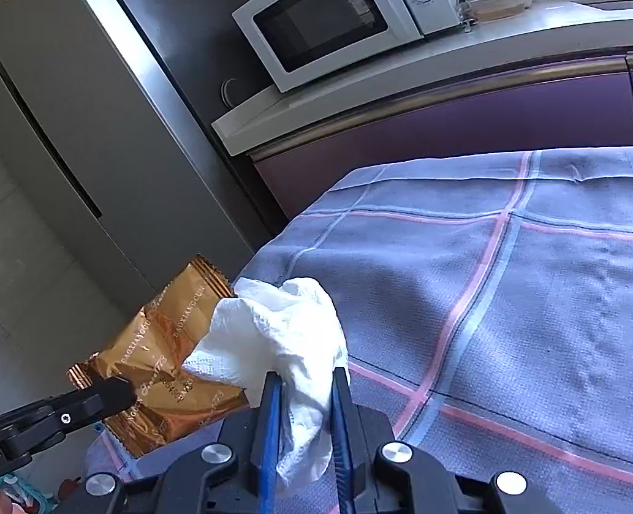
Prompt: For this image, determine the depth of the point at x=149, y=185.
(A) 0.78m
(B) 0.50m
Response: A

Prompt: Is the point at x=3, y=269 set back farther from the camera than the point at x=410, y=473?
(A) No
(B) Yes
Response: B

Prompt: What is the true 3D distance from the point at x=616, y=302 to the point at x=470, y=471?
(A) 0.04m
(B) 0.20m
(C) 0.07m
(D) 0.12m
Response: D

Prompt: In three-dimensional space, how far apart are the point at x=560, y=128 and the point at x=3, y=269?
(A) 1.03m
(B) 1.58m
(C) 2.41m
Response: B

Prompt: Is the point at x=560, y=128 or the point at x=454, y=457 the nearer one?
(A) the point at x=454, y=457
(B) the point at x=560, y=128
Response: A

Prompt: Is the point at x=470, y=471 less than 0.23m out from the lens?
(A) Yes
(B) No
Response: A

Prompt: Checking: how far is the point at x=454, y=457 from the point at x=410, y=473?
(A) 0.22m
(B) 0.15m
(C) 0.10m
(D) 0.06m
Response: C

